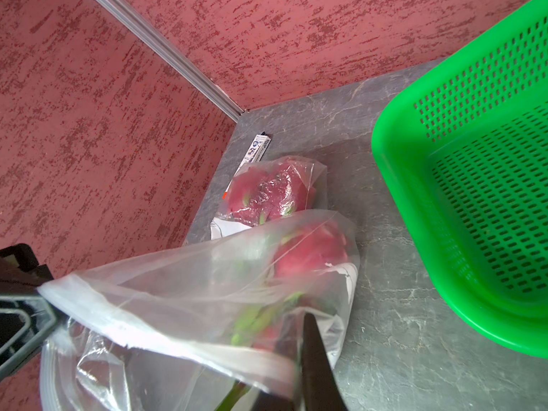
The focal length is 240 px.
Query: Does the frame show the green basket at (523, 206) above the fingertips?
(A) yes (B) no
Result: (A)
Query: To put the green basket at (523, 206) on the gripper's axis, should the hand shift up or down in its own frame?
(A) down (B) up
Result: (A)
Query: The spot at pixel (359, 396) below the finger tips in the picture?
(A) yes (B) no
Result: (A)
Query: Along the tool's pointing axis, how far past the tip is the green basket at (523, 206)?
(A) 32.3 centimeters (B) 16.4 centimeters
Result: (B)
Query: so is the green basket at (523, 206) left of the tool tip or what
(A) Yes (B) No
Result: (B)
